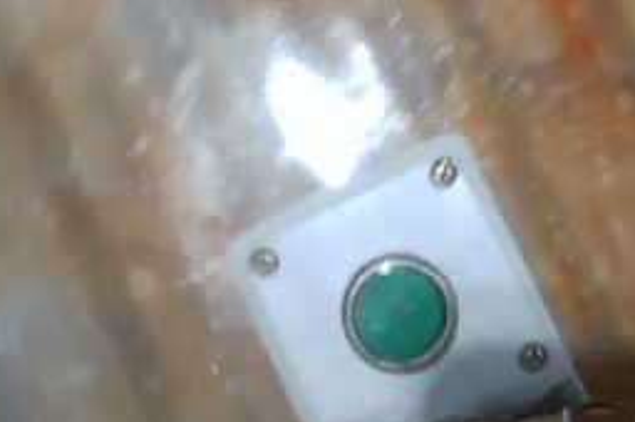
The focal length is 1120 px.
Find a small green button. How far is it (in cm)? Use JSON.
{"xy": [395, 311], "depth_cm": 27.8}
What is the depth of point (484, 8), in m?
0.372
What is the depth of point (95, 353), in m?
0.358
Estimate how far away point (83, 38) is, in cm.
36.8
